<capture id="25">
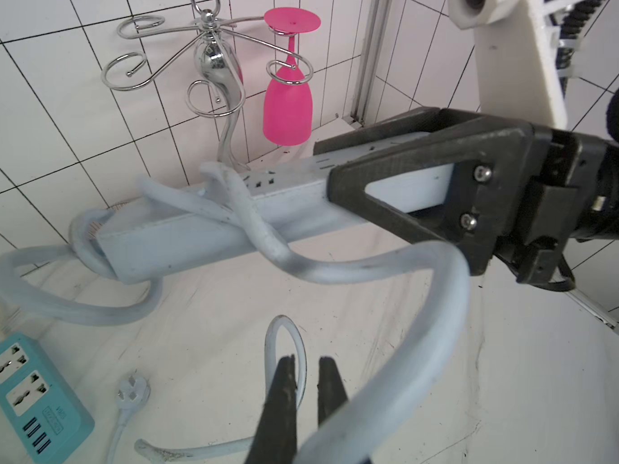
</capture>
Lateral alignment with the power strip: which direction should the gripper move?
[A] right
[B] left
[B]
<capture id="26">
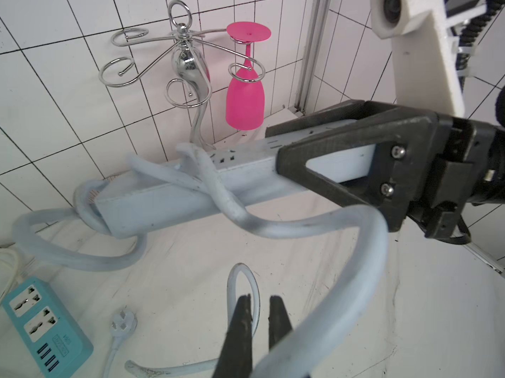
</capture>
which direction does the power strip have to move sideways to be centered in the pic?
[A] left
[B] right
[B]
